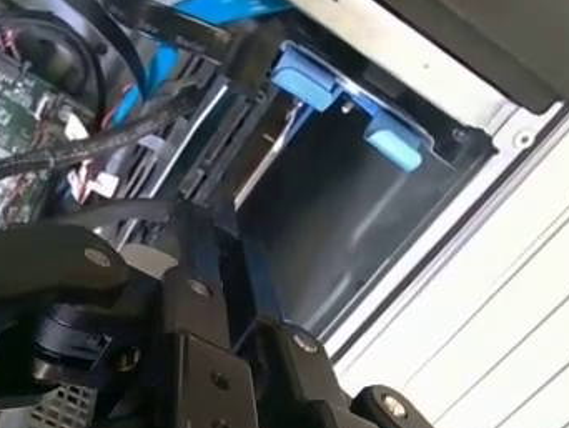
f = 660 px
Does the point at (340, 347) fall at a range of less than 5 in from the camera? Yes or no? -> no
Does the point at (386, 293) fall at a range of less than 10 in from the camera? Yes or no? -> yes
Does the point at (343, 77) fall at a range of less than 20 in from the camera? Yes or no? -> yes
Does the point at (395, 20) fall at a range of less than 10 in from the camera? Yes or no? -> yes
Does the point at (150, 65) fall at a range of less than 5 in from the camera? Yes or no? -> no
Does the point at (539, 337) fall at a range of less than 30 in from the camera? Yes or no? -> yes
